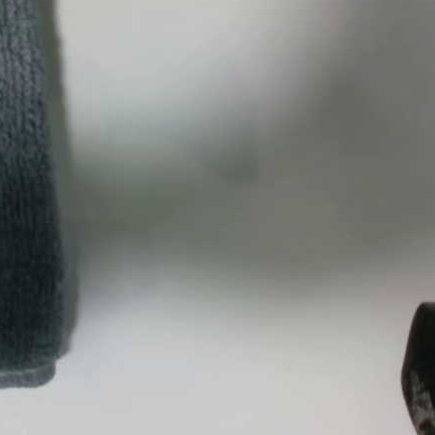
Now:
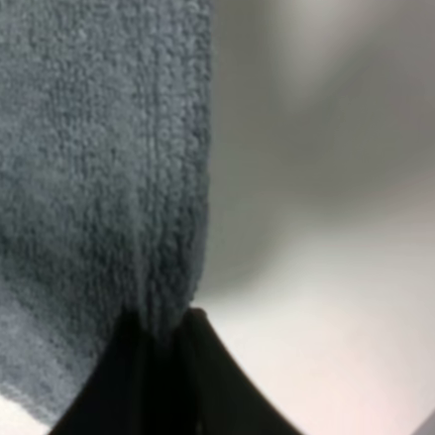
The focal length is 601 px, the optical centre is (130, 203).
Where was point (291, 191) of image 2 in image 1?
[306, 140]
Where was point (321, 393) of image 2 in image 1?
[332, 376]
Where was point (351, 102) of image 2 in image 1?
[376, 37]
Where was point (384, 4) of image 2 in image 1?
out of view
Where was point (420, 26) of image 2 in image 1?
out of view
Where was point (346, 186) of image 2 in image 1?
[367, 136]
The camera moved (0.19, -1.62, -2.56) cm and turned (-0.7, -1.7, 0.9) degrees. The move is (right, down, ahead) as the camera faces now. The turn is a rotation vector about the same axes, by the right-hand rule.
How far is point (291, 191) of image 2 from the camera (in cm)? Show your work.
Same point in image 1: (306, 140)
Lens distortion: small
Without the rotation = (306, 140) rotated by (0.7, 1.7, -0.9) degrees = (325, 129)
Disparity in y = 129 - 191 = -62 px
Pixels from centre = 129 - 203 = -74 px
Depth = (focal length * move down - pixels from centre * move ahead) / disparity = (601 * (-1.62) - (-74) * (-2.56)) / (-62) = (-973.62 - 189.44) / (-62) = -1163.06 / (-62) = 18.8 cm
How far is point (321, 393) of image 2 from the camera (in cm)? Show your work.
Same point in image 1: (332, 376)
Lens distortion: small
Without the rotation = (332, 376) rotated by (0.7, 1.7, -0.9) degrees = (354, 367)
Disparity in x = 354 - 321 = 33 px
Pixels from centre = 354 - 130 = 224 px
Depth = (focal length * move right - pixels from centre * move ahead) / disparity = (601 * 0.19 - 224 * (-2.56)) / 33 = (114.19 - (-573.44)) / 33 = 687.63 / 33 = 20.8 cm
